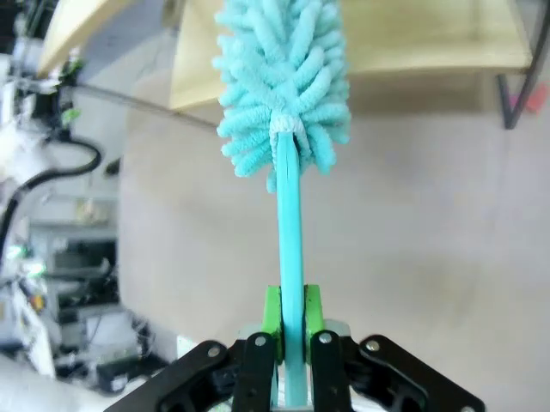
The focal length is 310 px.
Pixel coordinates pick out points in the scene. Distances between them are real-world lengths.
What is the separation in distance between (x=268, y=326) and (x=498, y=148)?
0.35 m

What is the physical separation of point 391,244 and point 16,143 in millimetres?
691

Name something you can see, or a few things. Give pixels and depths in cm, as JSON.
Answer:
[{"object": "shelf", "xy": [430, 35], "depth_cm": 20.2}, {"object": "duster", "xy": [284, 78], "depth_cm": 12.5}]

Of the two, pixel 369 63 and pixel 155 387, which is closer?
pixel 155 387

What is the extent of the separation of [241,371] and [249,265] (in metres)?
0.41

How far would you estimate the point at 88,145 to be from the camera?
525 millimetres

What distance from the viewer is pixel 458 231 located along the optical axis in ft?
1.08

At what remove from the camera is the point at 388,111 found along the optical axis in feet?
1.24

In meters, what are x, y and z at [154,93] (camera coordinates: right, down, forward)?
(-0.279, -0.279, 0.649)

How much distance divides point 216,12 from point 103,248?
6.662 feet

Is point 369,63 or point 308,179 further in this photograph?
point 308,179

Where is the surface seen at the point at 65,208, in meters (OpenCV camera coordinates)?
(-1.881, -0.046, 2.360)

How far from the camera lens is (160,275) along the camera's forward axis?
2.057ft

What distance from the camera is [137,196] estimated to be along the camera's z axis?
2.215 ft

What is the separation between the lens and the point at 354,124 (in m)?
0.41

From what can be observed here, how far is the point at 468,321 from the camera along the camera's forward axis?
317 mm

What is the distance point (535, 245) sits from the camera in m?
0.27

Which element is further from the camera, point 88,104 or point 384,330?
point 88,104
